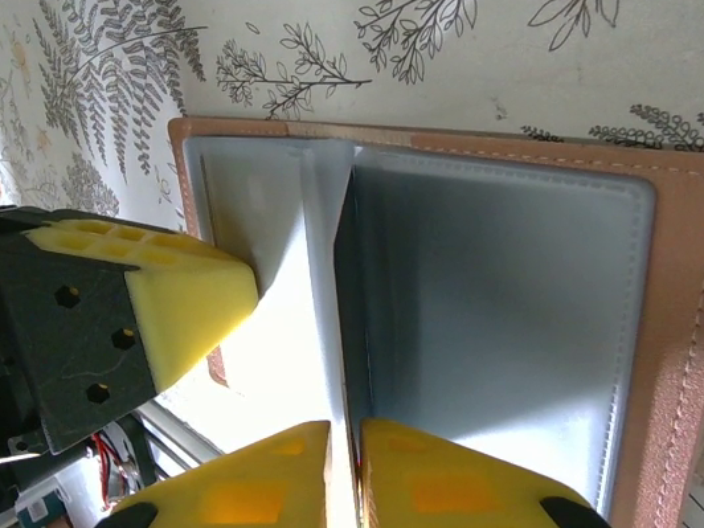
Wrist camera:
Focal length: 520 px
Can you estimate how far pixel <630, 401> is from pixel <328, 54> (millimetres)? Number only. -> 98
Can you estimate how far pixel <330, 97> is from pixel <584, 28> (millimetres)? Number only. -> 61
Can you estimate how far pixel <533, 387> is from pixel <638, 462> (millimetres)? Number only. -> 23
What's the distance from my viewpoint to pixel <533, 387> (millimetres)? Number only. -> 110
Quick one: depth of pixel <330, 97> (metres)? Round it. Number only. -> 0.13
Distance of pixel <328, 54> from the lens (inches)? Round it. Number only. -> 5
